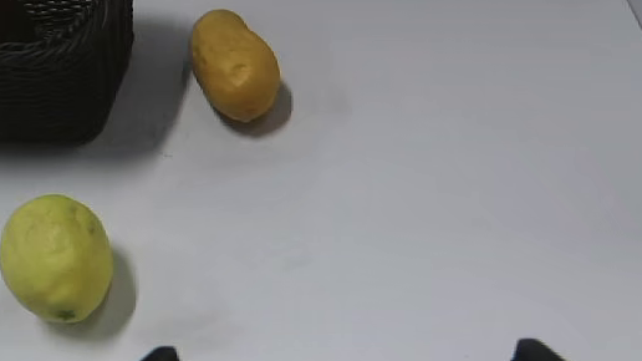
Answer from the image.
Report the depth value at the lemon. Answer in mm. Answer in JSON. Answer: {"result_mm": 364}
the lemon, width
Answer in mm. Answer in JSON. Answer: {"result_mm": 78}
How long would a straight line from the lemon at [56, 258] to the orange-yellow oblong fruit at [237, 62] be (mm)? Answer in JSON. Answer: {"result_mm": 210}
